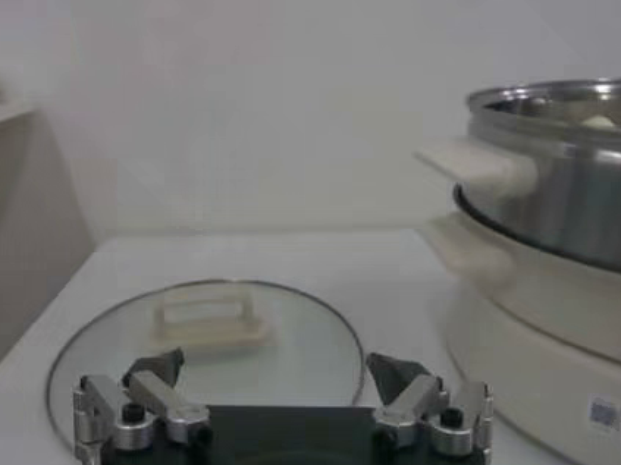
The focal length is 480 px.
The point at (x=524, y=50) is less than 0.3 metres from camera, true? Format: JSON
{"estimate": false}
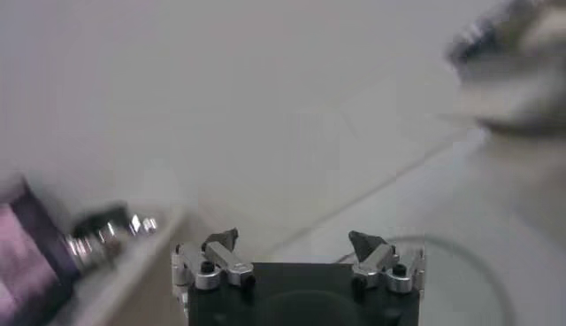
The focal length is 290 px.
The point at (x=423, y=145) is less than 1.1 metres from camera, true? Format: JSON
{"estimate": true}
